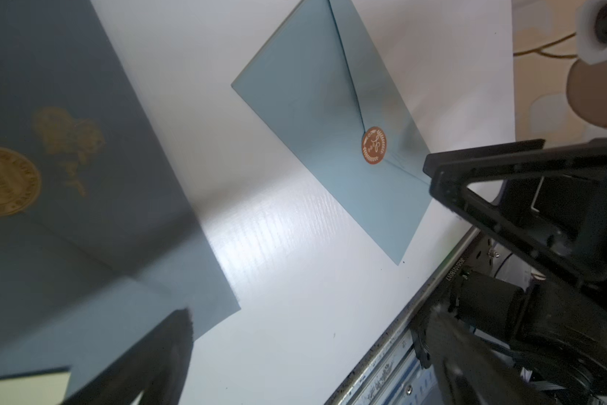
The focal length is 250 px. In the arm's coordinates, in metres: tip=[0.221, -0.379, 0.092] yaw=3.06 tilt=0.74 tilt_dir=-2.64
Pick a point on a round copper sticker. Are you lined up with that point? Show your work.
Round copper sticker: at (374, 138)
Spot straight below the gripper: (239, 262)
Error right in the picture ≈ 0.117 m
Error up in the picture ≈ 0.077 m
Picture right, in the arm's axes = (cos(yaw), sin(yaw)) = (cos(3.06), sin(3.06)) = (-0.997, 0.082)
Picture up, in the arm's axes = (-sin(yaw), cos(yaw)) = (-0.082, -0.997)
Move = error right × picture right + error up × picture up = 0.117 × (-0.997, 0.082) + 0.077 × (-0.082, -0.997) = (-0.123, -0.067) m
New position = tip + move = (0.221, -0.379) + (-0.123, -0.067) = (0.098, -0.446) m
Distance to move = √((-0.123)² + (-0.067)²) = 0.140 m
Lined up (within 0.02 m)? 0.140 ≥ 0.02, so no
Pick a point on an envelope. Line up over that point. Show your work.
Envelope: at (315, 83)
Spot straight below the gripper: (239, 262)
Error right in the picture ≈ 0.054 m
Error up in the picture ≈ 0.109 m
Picture right, in the arm's axes = (cos(yaw), sin(yaw)) = (cos(3.06), sin(3.06)) = (-0.997, 0.082)
Picture up, in the arm's axes = (-sin(yaw), cos(yaw)) = (-0.082, -0.997)
Move = error right × picture right + error up × picture up = 0.054 × (-0.997, 0.082) + 0.109 × (-0.082, -0.997) = (-0.063, -0.104) m
New position = tip + move = (0.221, -0.379) + (-0.063, -0.104) = (0.158, -0.483) m
Distance to move = √((-0.063)² + (-0.104)²) = 0.122 m
Lined up before moving (within 0.02 m)? 0.122 ≥ 0.02, so no
